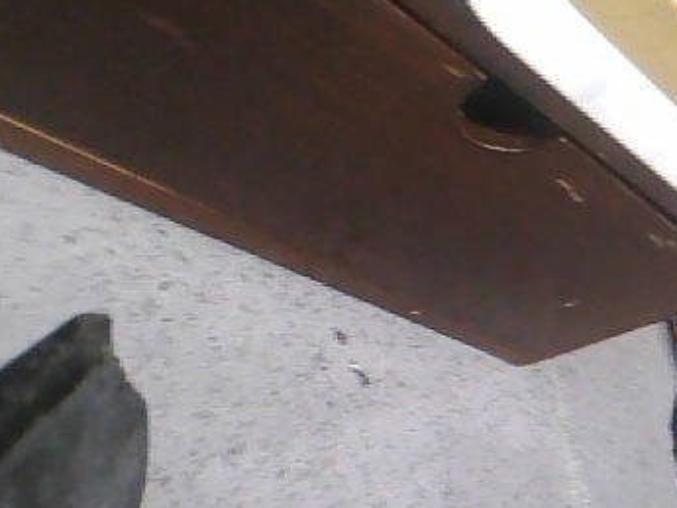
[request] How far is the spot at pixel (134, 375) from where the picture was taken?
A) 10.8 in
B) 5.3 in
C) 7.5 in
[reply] A
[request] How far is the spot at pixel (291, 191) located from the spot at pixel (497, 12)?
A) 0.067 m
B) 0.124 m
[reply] B
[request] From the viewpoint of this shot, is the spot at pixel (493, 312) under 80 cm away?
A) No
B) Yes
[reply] B
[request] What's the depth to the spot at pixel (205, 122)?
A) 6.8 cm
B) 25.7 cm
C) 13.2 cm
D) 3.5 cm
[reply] B
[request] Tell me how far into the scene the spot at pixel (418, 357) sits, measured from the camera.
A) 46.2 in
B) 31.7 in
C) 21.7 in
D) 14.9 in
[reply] D
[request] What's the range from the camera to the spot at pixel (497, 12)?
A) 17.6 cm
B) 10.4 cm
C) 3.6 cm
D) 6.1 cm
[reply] A
